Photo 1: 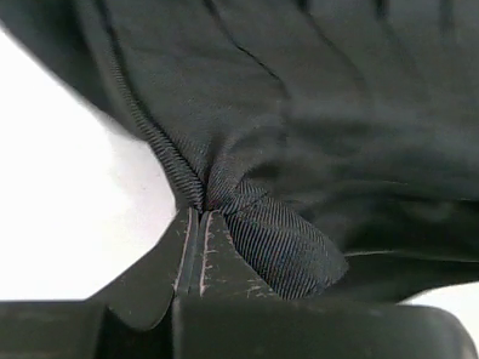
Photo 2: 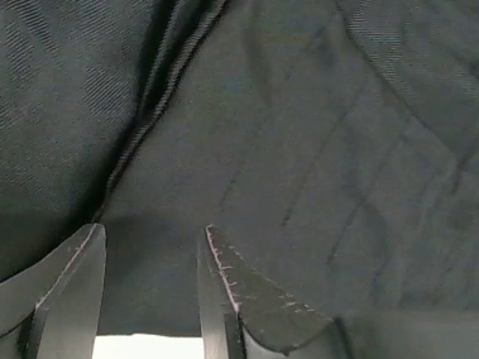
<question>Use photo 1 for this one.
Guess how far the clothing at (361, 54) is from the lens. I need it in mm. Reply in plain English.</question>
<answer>I'd estimate 253 mm.</answer>
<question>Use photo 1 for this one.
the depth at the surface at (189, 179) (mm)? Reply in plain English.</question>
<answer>About 150 mm.</answer>
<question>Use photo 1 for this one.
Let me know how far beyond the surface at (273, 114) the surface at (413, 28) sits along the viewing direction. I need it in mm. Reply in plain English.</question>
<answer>Around 57 mm deeper.</answer>
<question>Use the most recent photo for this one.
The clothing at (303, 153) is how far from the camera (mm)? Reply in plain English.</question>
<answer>It's 236 mm away.</answer>
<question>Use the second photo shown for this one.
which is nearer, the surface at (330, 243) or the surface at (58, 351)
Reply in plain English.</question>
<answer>The surface at (58, 351) is closest.</answer>
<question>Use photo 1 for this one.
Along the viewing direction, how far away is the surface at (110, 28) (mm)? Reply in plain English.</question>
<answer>Roughly 189 mm from the viewpoint.</answer>
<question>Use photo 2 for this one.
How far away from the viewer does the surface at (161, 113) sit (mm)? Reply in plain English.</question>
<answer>It's about 178 mm away.</answer>
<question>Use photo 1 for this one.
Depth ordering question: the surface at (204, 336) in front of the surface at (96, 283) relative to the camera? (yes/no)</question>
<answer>Yes</answer>
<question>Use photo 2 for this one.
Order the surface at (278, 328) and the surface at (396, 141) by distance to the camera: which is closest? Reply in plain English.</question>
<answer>The surface at (278, 328) is closer to the camera.</answer>
